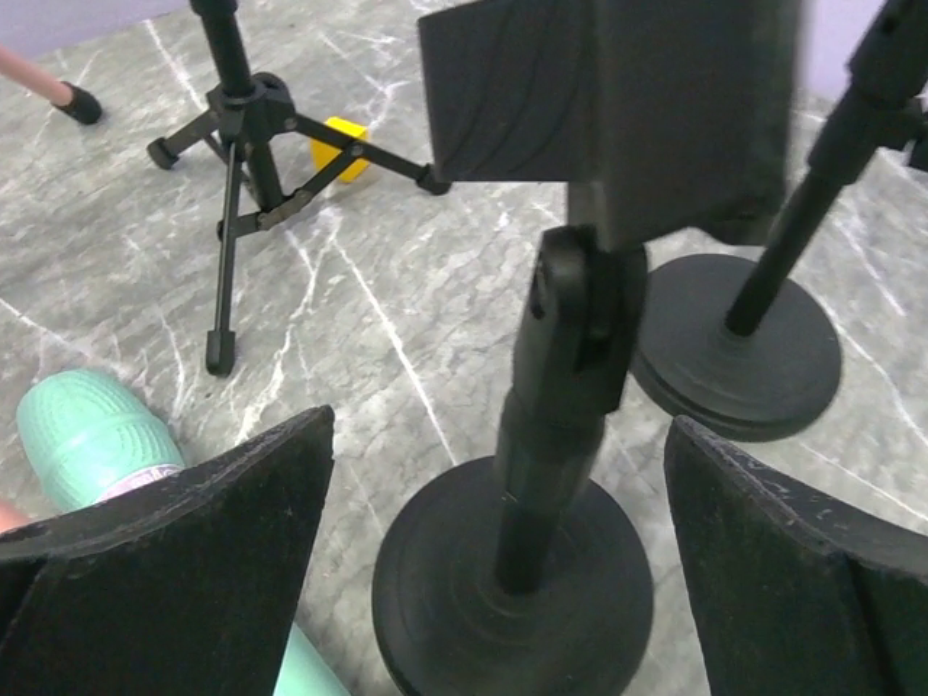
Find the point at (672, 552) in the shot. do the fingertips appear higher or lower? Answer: higher
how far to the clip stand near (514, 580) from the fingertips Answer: 10.0 cm
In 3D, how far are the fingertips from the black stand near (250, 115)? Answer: 22.4 cm
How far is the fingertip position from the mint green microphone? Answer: 16.8 cm
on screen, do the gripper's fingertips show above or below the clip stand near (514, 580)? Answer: above
